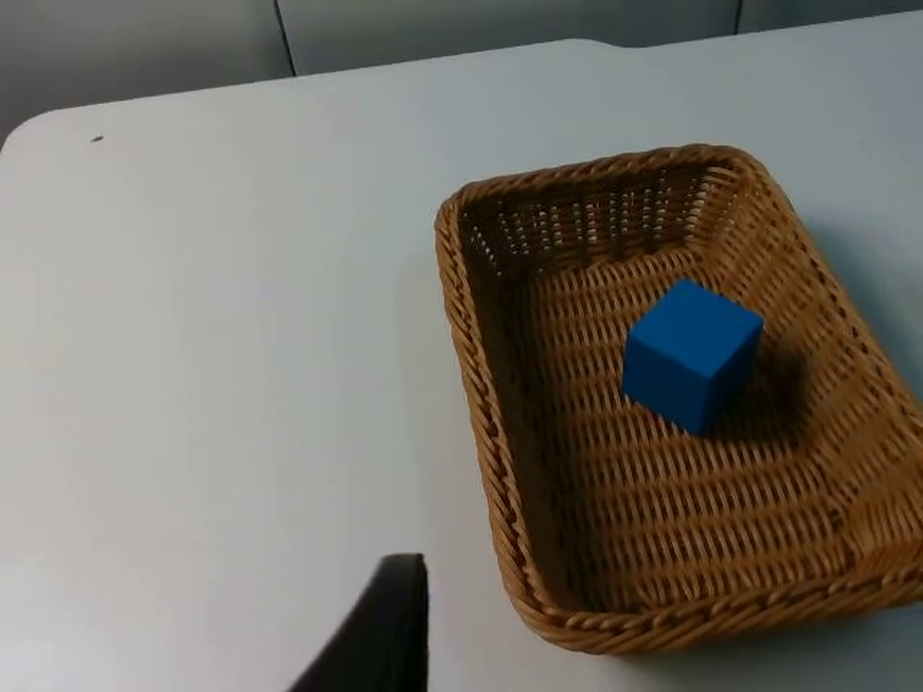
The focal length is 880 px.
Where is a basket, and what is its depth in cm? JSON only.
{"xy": [469, 346], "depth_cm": 45.2}
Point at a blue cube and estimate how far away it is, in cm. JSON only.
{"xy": [694, 355], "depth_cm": 43.5}
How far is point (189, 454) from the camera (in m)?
0.502
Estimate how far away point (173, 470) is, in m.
0.496
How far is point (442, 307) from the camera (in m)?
0.563
